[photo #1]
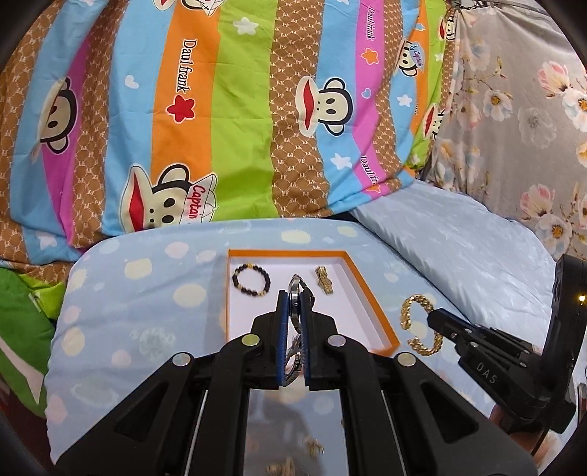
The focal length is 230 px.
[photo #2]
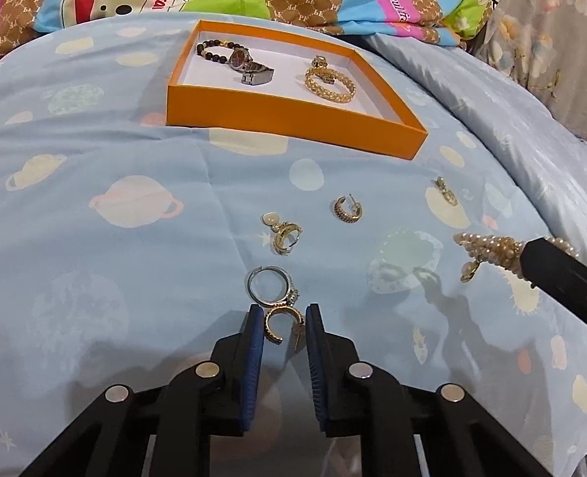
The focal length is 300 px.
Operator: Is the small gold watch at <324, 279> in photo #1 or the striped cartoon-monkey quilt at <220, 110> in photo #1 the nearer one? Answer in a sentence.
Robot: That would be the small gold watch.
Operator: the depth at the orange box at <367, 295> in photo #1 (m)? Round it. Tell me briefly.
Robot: Around 0.33 metres.
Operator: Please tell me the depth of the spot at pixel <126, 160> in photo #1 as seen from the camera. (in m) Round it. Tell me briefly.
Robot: Close to 0.34 metres.
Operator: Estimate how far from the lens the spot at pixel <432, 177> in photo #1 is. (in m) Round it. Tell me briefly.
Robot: Roughly 1.05 metres.
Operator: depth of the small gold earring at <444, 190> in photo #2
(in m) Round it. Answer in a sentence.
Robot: It's about 0.24 metres away.
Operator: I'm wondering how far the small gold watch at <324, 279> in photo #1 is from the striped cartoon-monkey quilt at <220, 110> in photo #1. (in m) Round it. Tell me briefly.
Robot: Around 0.43 metres, point to point.
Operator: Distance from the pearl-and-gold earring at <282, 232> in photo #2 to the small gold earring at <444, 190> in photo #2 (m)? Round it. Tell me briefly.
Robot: About 0.16 metres.
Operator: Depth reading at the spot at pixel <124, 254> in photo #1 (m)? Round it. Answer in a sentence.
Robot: It's roughly 0.32 metres from the lens.
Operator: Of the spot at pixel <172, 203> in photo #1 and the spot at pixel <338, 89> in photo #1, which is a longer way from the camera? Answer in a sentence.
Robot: I think the spot at pixel <338, 89> in photo #1.
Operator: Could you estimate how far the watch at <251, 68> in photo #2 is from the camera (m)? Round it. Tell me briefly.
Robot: Depth: 0.27 metres.
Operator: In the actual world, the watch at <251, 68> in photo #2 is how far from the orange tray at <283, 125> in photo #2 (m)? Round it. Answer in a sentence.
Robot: I'd say 0.11 metres.
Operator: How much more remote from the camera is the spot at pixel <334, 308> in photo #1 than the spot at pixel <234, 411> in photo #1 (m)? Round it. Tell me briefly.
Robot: Roughly 0.28 metres farther from the camera.
